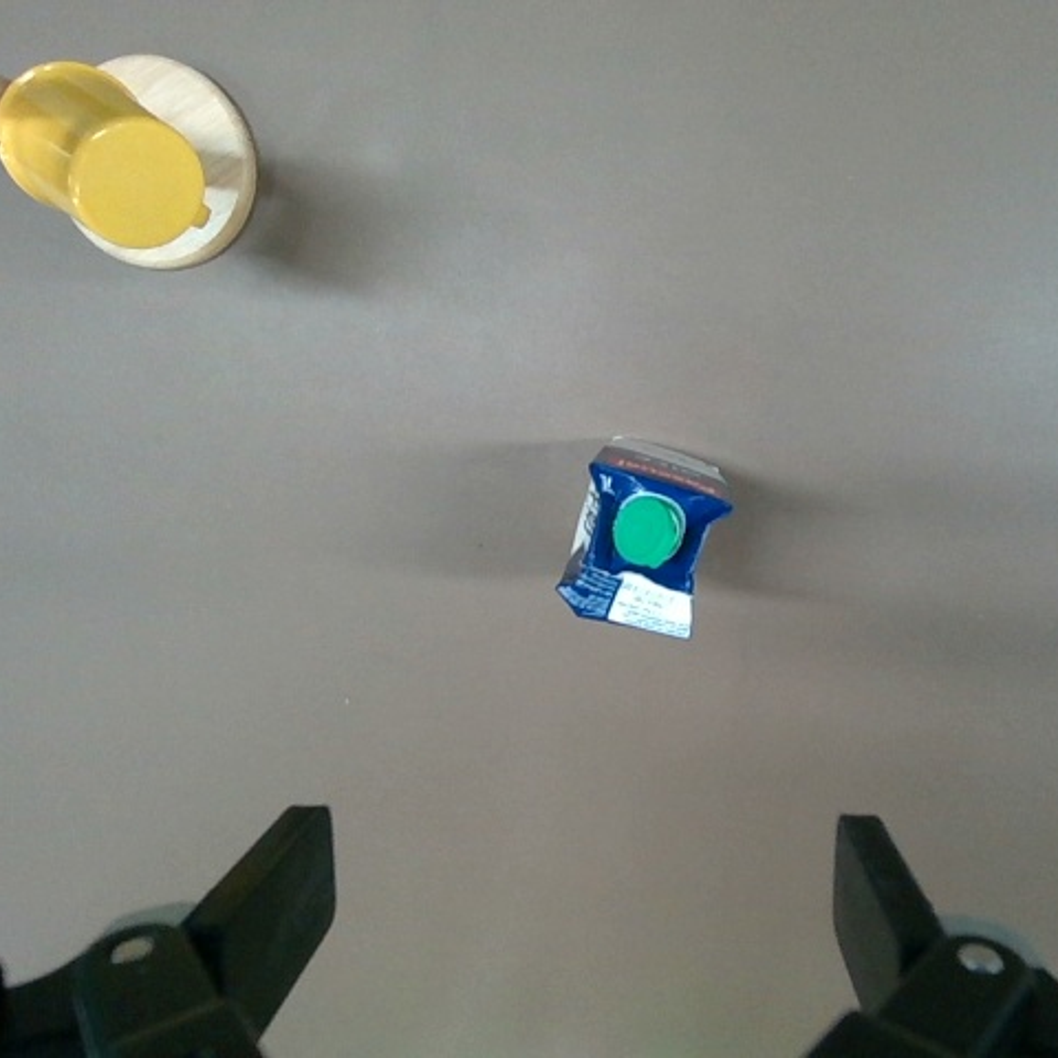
Edge to edge, the yellow cup spans 6.6 centimetres.
